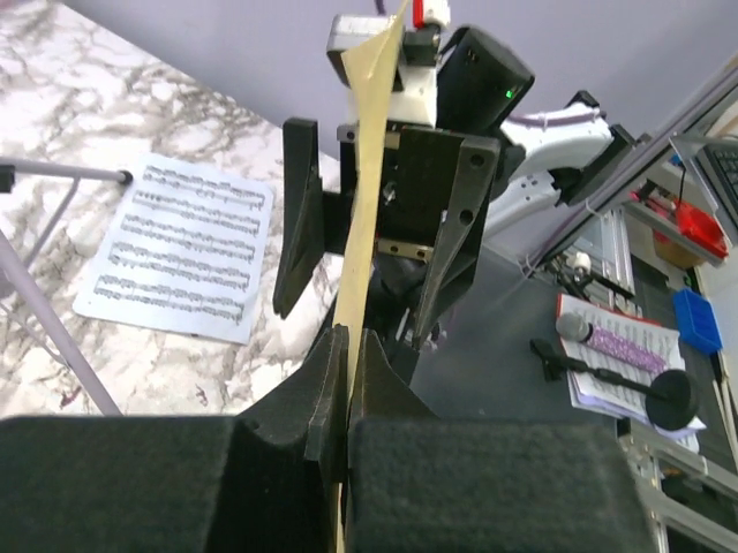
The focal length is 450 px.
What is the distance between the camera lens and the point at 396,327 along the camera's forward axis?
0.686 m

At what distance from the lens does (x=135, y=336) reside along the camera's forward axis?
1.779ft

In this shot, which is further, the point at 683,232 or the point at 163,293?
the point at 683,232

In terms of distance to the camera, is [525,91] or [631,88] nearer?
[525,91]

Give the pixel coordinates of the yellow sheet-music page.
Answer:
[367,173]

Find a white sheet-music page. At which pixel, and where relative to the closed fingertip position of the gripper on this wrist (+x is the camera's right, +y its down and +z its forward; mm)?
[186,247], offset (-257, -68, 487)

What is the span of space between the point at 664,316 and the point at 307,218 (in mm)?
2849

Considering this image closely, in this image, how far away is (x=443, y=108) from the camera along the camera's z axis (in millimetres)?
322

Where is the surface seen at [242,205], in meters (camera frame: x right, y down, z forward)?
(-0.207, -0.122, 0.718)

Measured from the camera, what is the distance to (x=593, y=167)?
547mm

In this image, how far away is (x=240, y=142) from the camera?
79.6cm

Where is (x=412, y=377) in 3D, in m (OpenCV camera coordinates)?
(0.058, 0.140, 0.666)

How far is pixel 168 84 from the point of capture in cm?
80.5

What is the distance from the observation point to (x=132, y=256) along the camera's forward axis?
0.596 m

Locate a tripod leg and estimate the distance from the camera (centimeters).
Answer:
(46, 312), 37.3 centimeters

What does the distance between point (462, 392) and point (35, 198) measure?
65.1 centimetres

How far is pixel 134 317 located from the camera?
553 millimetres

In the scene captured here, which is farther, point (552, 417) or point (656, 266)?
point (656, 266)

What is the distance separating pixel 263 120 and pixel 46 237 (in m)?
0.442

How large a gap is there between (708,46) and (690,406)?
544 millimetres
